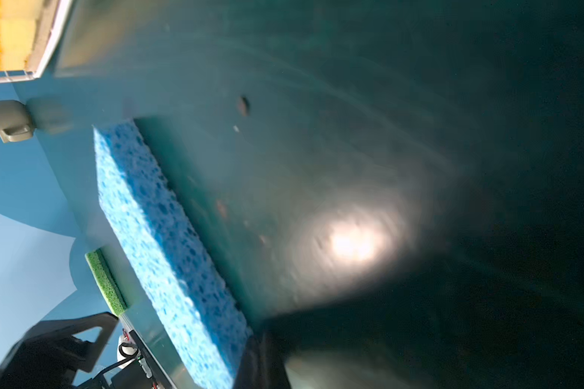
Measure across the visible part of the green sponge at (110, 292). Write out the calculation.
Actual span ≈ 11.3 cm
Opposite edges: (92, 252), (120, 314)
Apparent span = √((120 − 92)² + (314 − 252)²) = 68 px
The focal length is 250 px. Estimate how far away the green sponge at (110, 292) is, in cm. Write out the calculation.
Distance from the camera = focal length × actual span ÷ apparent span = 250 × 11.3 ÷ 68 = 41.5 cm
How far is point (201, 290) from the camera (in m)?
0.098
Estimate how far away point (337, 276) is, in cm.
6.0
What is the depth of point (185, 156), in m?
0.093
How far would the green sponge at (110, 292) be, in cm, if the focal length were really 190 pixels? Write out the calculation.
Distance from the camera = focal length × actual span ÷ apparent span = 190 × 11.3 ÷ 68 = 31.6 cm
